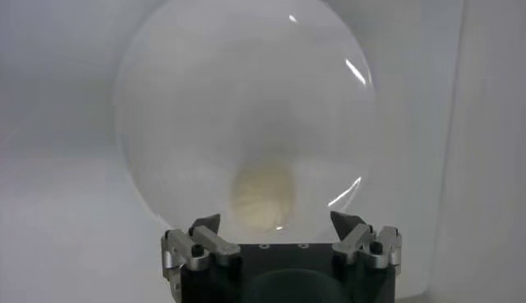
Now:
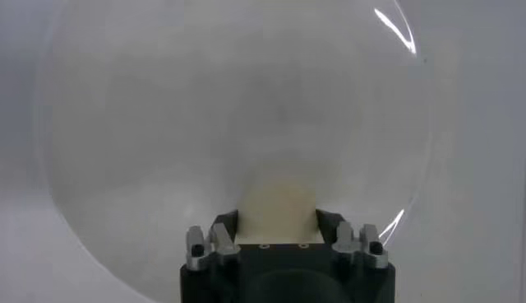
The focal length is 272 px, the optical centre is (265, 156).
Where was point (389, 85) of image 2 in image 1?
[351, 105]
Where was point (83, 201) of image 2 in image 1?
[139, 163]
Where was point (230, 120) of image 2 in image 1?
[241, 119]
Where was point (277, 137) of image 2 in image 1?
[271, 133]
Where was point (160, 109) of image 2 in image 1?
[195, 107]
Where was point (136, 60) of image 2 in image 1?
[183, 72]
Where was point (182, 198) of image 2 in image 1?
[203, 169]
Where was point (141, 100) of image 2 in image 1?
[184, 99]
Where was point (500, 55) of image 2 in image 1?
[429, 92]
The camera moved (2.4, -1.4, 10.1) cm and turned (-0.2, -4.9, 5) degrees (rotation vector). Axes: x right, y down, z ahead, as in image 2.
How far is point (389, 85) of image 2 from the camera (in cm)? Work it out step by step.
Match in image 1: (351, 105)
Lens distortion: small
Corrected for the turn = (351, 105) rotated by (0.2, 4.9, -5) degrees = (372, 94)
Parallax in x = 372 - 389 = -17 px
Pixels from centre = 372 - 265 = 107 px
Depth = (focal length · move right - pixels from centre · move ahead) / parallax = (272 · 2.4 - 107 · 10.1) / (-17) = (652.8 - 1080.7) / (-17) = -427.9 / (-17) = 25.2 cm
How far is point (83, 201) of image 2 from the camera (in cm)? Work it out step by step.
Match in image 1: (139, 163)
Lens distortion: small
Corrected for the turn = (139, 163) rotated by (0.2, 4.9, -5) degrees = (167, 171)
Parallax in x = 167 - 83 = 84 px
Pixels from centre = 167 - 265 = -98 px
Depth = (focal length · move right - pixels from centre · move ahead) / parallax = (272 · 2.4 - (-98) · 10.1) / 84 = (652.8 - (-989.8)) / 84 = 1642.6 / 84 = 19.6 cm
